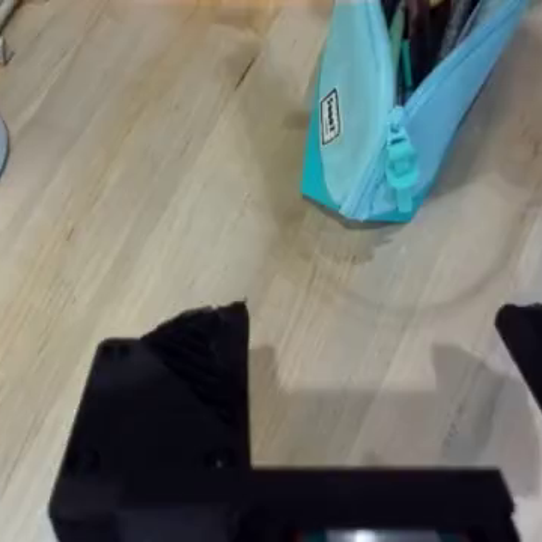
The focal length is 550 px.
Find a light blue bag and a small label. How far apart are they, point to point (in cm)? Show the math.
Light blue bag: at (380, 142), depth: about 29.5 cm
Small label: at (330, 115), depth: about 34.2 cm
Gap across the image: about 3.5 cm
Depth gap = 34.2 - 29.5 = 4.7 cm
Straight-line distance = sqrt(gap across the image^2 + depth gap^2) = sqrt(3.5^2 + 4.7^2) = 5.9 cm
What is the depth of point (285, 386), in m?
0.343
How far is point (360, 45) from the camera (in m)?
0.310
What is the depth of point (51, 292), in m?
0.382
